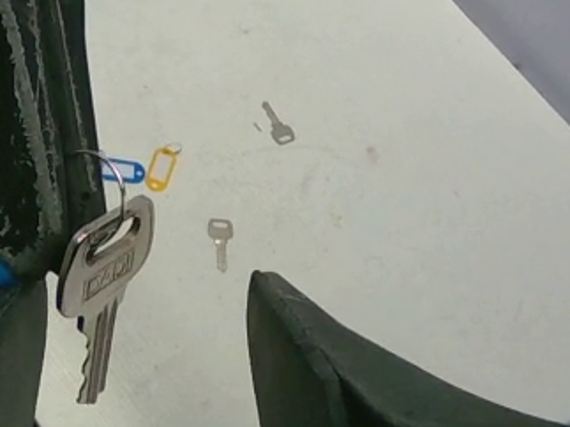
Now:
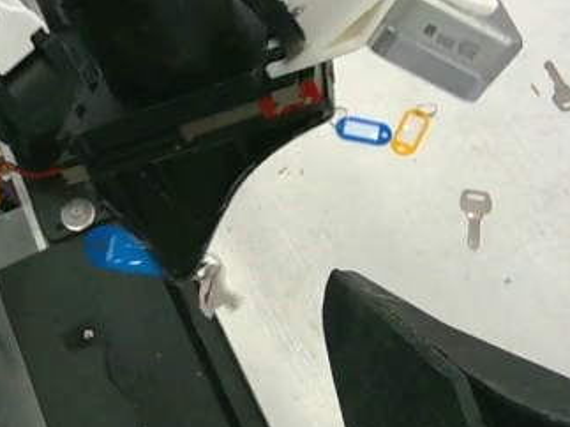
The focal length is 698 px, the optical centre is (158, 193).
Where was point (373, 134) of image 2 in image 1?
[129, 173]
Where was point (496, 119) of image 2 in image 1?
[230, 154]
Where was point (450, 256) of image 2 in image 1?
[205, 280]
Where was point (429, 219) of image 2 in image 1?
[184, 248]
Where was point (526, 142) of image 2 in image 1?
[255, 173]
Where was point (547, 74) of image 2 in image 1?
[265, 113]
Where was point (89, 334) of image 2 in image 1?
out of view
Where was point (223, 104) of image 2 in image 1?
moved
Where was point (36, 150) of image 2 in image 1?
out of view
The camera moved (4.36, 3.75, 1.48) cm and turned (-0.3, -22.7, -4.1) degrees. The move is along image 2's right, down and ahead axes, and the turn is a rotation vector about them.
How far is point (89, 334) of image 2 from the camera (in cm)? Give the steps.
Match in image 1: out of view, so can't triangulate
Estimated depth ≈ 56.5 cm
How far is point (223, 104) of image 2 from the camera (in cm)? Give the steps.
Match in image 1: it moved, so can't triangulate
Estimated depth ≈ 23.1 cm
